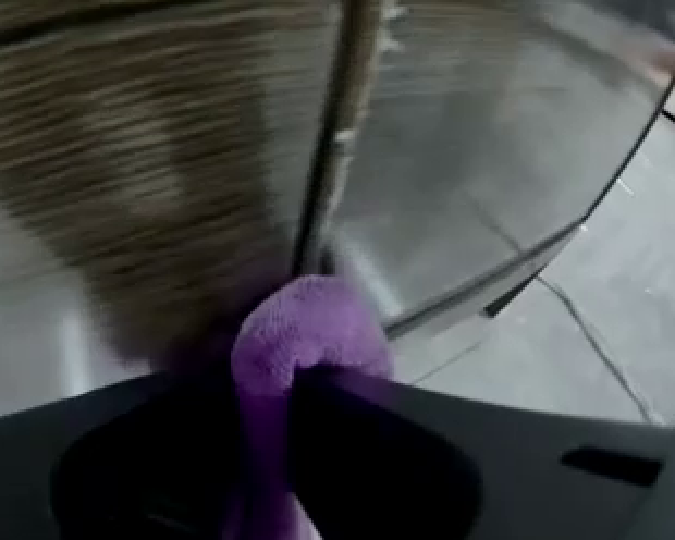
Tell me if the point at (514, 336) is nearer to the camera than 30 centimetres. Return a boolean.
False
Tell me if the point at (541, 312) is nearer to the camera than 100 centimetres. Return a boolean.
True
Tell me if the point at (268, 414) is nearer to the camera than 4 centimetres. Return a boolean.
False
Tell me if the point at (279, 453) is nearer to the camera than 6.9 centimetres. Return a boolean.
False
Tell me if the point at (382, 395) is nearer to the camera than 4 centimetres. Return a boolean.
False
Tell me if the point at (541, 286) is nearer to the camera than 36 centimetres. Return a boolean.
False
